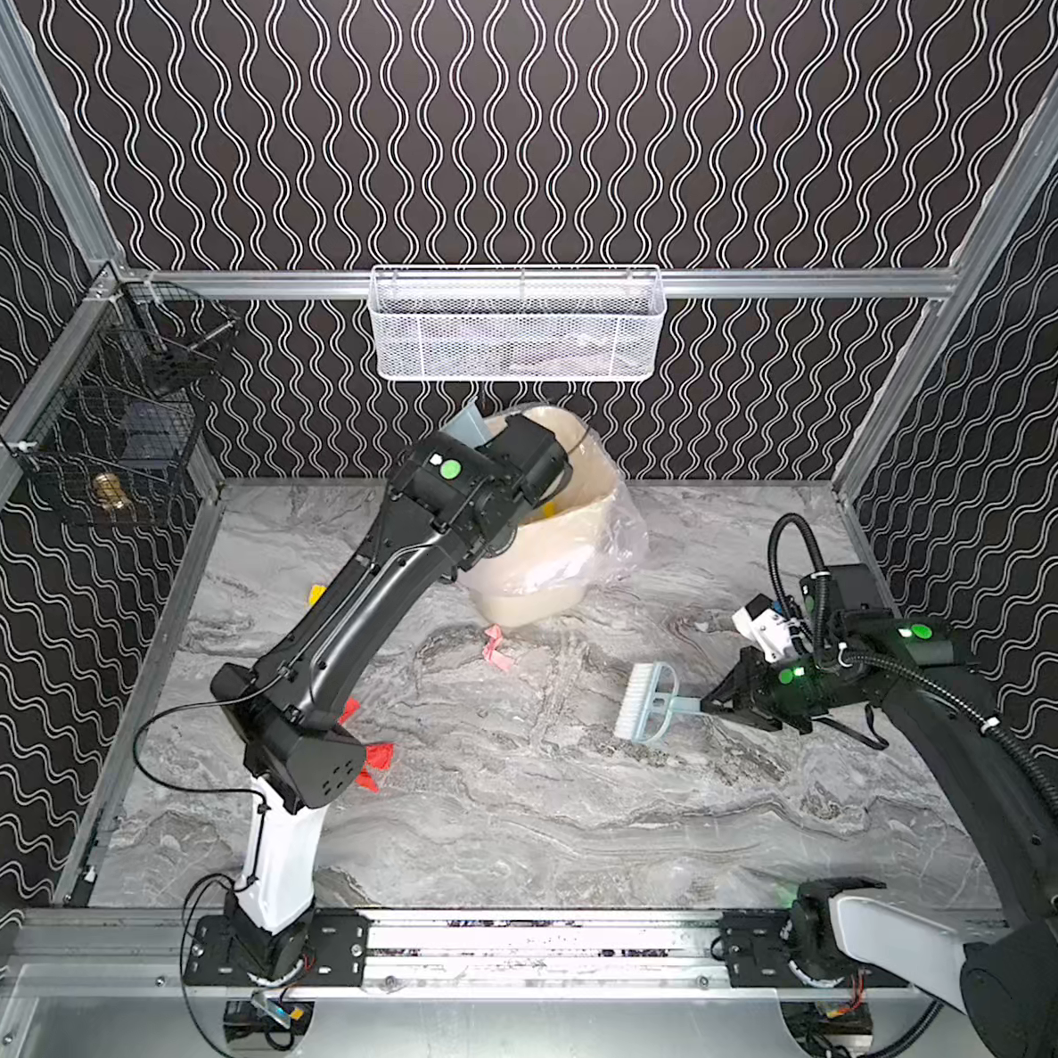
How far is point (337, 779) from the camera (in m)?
0.534
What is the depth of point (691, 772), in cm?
89.6
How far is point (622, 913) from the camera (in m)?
0.795
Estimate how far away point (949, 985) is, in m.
0.503
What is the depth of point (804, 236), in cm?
91.8
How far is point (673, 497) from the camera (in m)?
1.207
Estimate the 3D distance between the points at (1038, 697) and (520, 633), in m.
0.661
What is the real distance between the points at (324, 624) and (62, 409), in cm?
53.8
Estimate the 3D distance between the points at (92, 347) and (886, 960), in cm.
108.7
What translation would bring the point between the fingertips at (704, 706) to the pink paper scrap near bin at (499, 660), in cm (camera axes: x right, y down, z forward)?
-23.6, -2.0, 21.4
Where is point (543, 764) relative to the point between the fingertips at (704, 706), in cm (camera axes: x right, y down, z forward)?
-17.7, 10.8, 13.1
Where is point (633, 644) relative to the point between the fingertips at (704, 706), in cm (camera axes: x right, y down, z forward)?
-3.1, -3.7, 24.8
